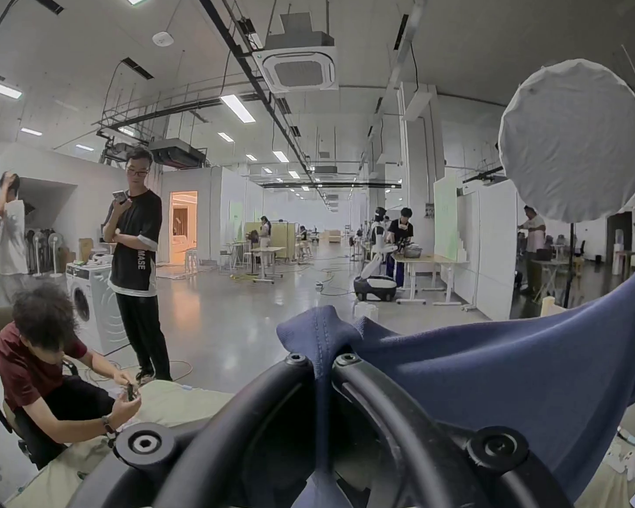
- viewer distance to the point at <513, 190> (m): 2.11
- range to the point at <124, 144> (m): 5.19
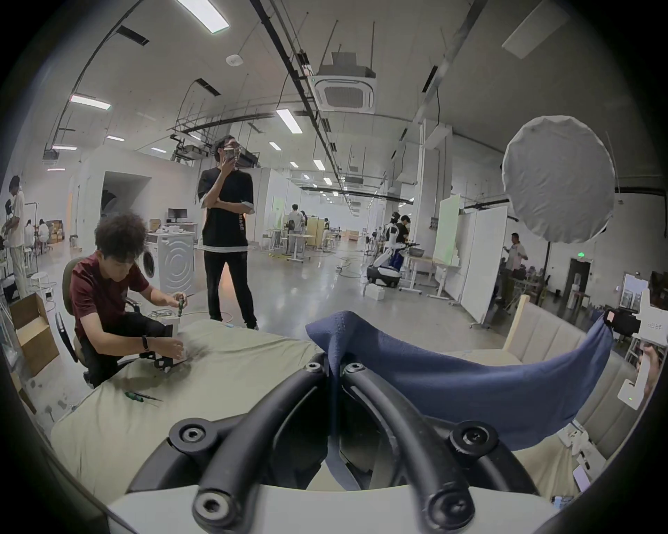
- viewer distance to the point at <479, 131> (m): 4.33
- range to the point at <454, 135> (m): 5.10
